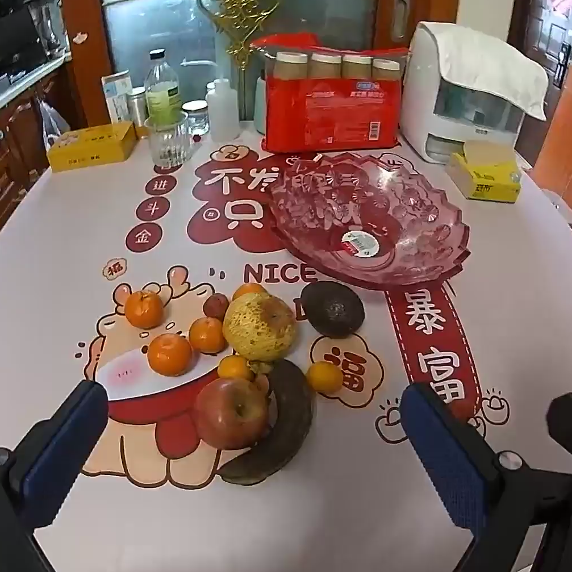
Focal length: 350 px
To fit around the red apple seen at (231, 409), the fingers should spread 64mm.
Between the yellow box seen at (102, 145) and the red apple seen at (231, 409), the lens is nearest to the red apple.
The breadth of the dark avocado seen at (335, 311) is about 60mm.
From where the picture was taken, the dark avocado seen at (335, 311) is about 350mm away.
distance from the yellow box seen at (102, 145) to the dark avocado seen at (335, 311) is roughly 560mm
